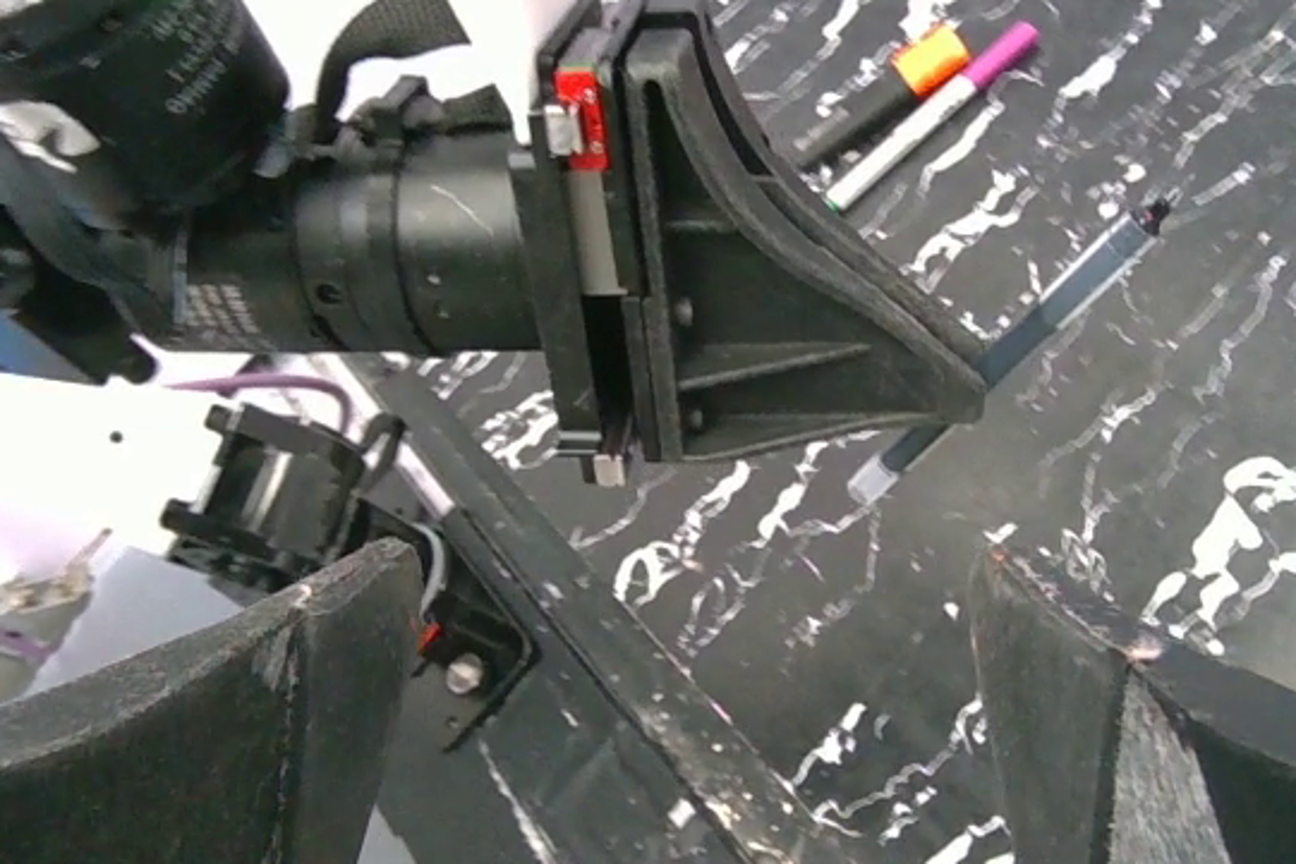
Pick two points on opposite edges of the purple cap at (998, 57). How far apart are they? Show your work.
Actual size ≈ 4.3 cm
Edges: (969, 81), (1034, 28)
Size in the image = √((1034 - 969)² + (81 - 28)²) = 84 px
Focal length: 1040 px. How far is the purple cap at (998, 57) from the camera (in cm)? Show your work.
Depth = focal length × actual size / size in the image = 1040 × 4.3 / 84 = 53.2 cm
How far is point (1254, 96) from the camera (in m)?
0.46
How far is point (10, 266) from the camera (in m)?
0.24
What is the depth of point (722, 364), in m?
0.24
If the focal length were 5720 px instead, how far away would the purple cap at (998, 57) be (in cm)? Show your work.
Depth = focal length × actual size / size in the image = 5720 × 4.3 / 84 = 292.8 cm
